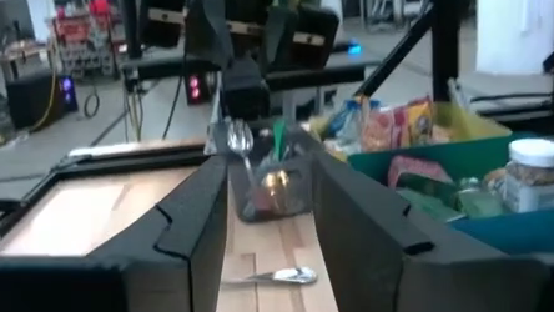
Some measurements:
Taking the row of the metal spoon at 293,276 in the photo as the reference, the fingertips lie above it.
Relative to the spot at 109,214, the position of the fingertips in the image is higher.
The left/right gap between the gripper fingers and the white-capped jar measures 280 mm to the right.
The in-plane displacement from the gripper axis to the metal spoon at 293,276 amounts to 51 mm to the right and 260 mm down.
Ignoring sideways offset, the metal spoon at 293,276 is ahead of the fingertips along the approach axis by 236 mm.
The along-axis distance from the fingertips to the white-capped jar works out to 237 mm.
